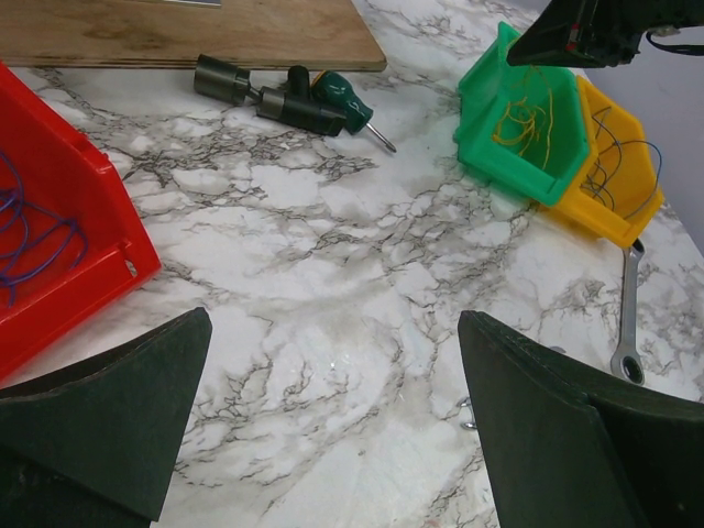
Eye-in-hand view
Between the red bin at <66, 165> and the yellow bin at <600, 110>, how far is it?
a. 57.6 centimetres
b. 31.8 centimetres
a
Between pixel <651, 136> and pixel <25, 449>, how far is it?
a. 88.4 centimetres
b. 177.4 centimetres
a
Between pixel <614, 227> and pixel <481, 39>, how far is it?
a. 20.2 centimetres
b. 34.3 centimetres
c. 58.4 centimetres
b
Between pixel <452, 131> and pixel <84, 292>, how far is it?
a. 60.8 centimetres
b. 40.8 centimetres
b
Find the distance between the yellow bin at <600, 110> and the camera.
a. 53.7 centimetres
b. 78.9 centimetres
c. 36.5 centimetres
a
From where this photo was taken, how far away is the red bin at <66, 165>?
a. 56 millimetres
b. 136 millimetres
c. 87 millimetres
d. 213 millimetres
d
